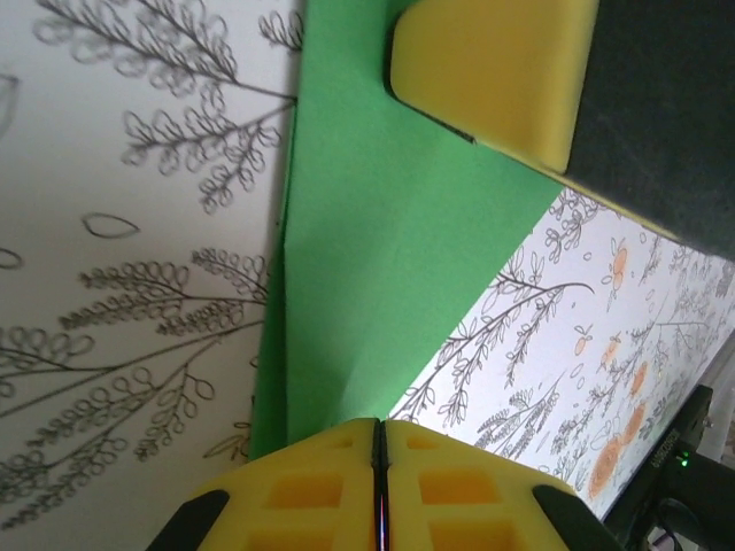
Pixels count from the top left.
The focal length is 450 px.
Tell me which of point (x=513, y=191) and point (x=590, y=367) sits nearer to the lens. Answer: Going with point (x=513, y=191).
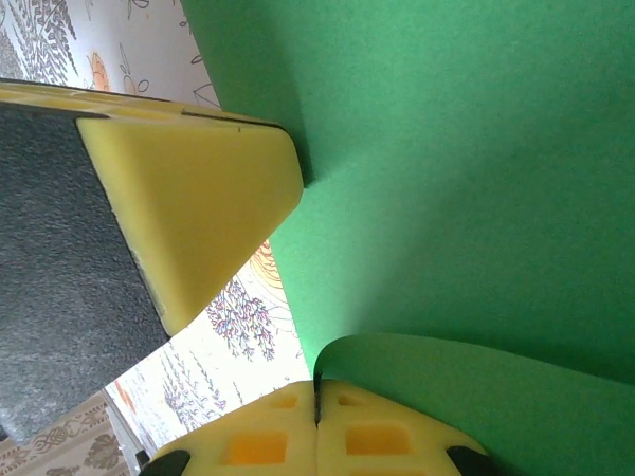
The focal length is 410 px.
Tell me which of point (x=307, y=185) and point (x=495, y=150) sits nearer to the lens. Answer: Going with point (x=495, y=150).
